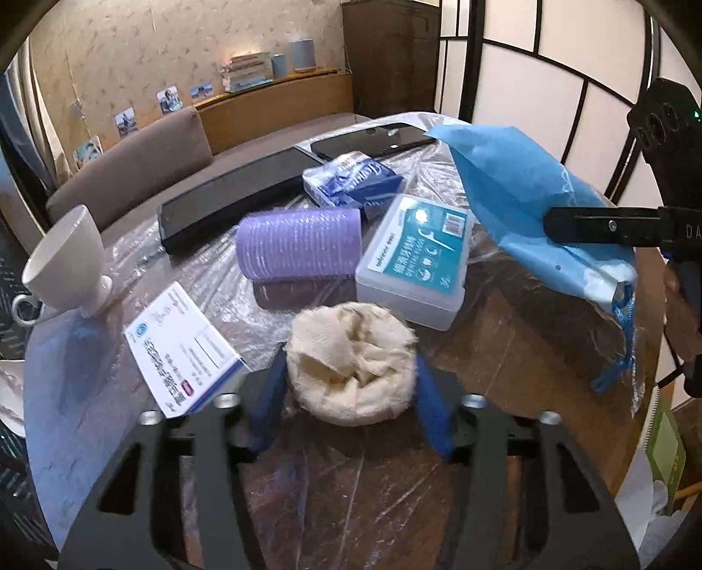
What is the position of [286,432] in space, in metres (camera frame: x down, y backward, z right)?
(0.066, -0.110, -0.028)

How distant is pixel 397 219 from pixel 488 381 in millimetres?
104

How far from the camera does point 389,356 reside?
0.110 m

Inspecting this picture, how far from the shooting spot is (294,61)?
1.185 m

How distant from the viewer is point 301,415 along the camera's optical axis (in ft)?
0.378

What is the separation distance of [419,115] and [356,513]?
484 millimetres

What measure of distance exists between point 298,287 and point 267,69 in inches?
63.81

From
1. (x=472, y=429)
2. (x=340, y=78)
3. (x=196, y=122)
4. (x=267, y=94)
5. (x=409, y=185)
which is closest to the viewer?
(x=472, y=429)

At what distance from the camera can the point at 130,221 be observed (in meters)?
0.894

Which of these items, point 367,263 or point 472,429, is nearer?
point 472,429

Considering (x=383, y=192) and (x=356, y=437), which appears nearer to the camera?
(x=356, y=437)

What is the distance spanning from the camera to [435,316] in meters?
0.131

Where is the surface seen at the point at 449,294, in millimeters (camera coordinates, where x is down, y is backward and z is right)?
(3, -124, 49)

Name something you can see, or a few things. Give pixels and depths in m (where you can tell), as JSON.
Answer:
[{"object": "white card box", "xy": [184, 347], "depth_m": 0.121}, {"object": "purple roller", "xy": [299, 246], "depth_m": 0.146}, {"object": "clear plastic floss box", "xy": [417, 259]}, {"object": "white cup", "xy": [66, 263]}, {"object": "table", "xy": [505, 360], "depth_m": 0.125}, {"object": "crumpled beige paper wad", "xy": [351, 364], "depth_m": 0.109}]

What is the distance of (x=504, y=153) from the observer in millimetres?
118

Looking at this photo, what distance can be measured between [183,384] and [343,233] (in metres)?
0.115

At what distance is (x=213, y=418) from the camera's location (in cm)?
6.9

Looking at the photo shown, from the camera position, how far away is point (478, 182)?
130 millimetres
